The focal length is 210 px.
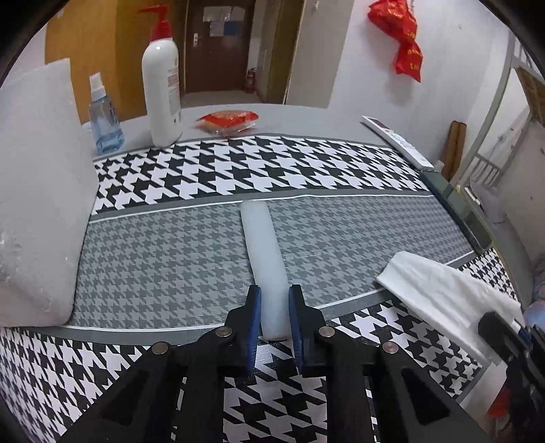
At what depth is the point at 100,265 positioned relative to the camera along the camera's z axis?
12.5cm

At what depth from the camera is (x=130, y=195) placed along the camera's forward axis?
0.570 ft

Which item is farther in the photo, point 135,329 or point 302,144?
point 302,144

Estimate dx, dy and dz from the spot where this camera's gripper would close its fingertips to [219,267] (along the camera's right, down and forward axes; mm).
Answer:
(-38, -14, 11)

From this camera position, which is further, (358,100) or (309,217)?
(358,100)

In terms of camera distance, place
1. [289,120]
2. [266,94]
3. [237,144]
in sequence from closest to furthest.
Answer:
[237,144] → [289,120] → [266,94]

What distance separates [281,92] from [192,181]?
2.670m

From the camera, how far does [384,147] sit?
0.322 meters

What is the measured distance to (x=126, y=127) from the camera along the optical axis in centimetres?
27.6

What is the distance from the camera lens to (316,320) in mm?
88

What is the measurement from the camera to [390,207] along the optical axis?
21.0 cm

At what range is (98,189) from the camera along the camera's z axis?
0.573 ft

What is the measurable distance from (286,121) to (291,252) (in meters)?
0.258

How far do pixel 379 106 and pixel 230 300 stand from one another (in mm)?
1530

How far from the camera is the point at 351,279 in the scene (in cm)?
14.8

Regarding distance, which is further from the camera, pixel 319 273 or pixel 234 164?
pixel 234 164

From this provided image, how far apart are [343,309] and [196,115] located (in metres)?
0.365

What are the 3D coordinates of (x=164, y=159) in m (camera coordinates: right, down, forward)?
(-0.132, -0.094, 0.216)

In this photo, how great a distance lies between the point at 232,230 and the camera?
16.3 cm

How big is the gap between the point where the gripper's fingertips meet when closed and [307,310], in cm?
3.8

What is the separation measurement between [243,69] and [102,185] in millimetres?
3695

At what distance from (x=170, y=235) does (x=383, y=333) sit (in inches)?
6.92

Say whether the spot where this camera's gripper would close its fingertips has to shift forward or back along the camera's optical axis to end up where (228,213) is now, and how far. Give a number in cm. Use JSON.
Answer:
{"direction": "forward", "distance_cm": 4.3}

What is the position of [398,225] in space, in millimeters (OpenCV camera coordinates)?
(131, -13, 194)

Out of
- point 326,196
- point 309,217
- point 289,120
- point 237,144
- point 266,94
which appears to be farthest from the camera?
point 266,94

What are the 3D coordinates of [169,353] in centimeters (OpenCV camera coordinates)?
(-3.9, 4.3, 6.2)

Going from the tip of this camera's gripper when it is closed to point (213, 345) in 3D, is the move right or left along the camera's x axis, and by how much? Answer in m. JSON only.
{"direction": "left", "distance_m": 0.023}
